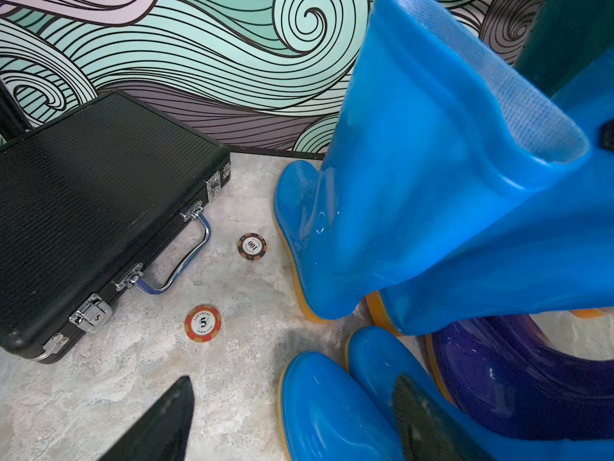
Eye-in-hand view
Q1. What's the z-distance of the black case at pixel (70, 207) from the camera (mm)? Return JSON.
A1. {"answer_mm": 262}

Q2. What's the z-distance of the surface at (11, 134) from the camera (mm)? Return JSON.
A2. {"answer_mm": 376}

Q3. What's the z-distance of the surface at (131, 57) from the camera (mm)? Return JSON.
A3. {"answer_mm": 361}

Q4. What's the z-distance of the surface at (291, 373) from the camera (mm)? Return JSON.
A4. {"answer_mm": 249}

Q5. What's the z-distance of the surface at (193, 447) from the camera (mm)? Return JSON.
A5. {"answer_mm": 231}

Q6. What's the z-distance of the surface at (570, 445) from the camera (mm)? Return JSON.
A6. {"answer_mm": 161}

